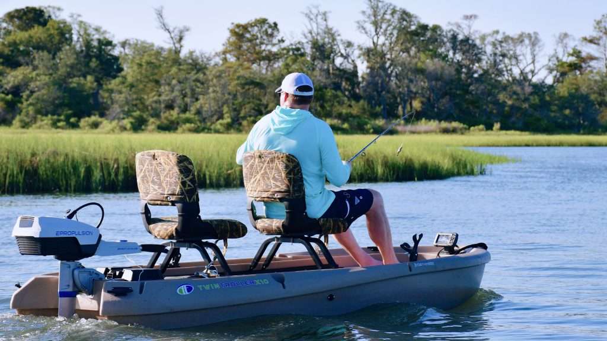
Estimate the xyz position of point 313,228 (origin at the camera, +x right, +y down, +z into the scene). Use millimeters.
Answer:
(63, 371, 12352)

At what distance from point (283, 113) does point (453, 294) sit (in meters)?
2.60

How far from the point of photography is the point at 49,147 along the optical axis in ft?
105

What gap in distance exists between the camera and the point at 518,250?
66.1ft

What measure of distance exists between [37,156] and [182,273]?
18.3 meters

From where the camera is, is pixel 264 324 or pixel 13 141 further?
pixel 13 141

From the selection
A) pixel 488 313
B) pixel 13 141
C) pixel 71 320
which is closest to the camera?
pixel 71 320

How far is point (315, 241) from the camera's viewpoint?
12.6 metres

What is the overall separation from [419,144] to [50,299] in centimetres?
3839

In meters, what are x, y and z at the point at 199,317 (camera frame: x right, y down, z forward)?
(-0.65, 0.91, 11.94)

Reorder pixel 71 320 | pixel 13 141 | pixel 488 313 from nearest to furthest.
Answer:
pixel 71 320
pixel 488 313
pixel 13 141

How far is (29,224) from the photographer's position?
11109 millimetres

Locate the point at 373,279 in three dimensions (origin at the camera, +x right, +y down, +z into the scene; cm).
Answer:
(47, 73, 1292)

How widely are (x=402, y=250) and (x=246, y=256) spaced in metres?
3.76

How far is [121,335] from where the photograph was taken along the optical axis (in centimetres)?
1151

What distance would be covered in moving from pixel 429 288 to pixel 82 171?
59.2 feet

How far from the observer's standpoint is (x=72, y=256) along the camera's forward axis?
11383mm

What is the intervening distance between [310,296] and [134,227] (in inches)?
436

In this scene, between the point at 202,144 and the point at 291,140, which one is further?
the point at 202,144

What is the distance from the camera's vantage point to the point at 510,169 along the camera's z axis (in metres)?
48.3

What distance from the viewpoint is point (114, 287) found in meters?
11.4

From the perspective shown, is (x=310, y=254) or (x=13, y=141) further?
(x=13, y=141)

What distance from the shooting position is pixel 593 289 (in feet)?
52.6
